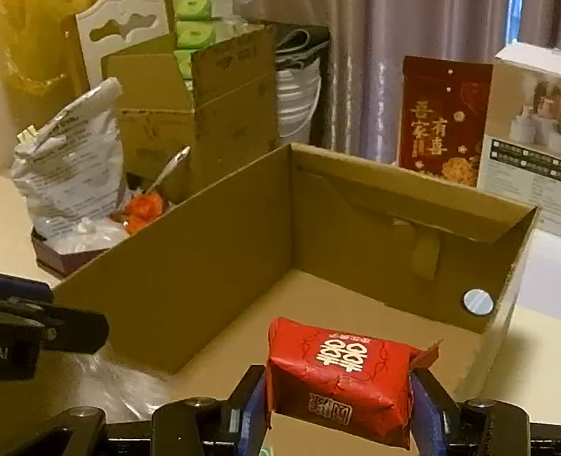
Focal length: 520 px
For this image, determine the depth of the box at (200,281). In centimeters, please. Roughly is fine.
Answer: 38 centimeters
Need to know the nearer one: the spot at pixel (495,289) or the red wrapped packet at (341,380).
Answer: The red wrapped packet at (341,380)
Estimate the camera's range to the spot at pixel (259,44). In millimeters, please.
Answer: 1252 millimeters
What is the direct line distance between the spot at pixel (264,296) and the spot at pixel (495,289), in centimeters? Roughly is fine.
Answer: 19 centimeters
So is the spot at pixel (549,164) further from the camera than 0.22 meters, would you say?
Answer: Yes
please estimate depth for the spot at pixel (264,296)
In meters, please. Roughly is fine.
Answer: 0.45 meters
